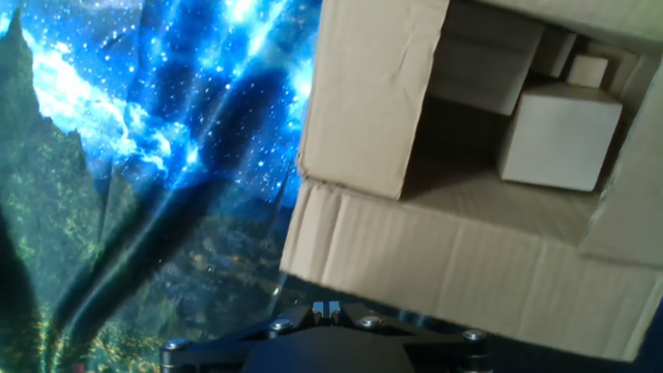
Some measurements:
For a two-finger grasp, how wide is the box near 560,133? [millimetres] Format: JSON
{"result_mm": 60}
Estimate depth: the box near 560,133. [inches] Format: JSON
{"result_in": 11.6}
